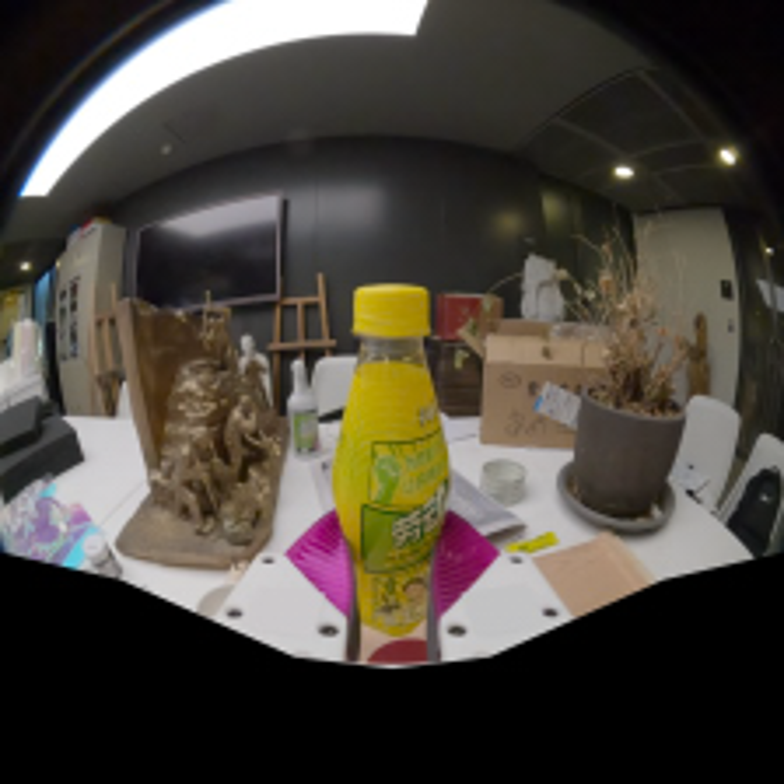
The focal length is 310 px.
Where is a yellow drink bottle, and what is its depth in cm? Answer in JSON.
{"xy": [390, 470], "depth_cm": 10.2}
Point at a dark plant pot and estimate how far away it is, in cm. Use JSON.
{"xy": [624, 460], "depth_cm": 35.7}
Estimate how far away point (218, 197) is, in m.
1.867
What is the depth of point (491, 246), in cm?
228.5
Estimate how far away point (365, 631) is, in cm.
26.1
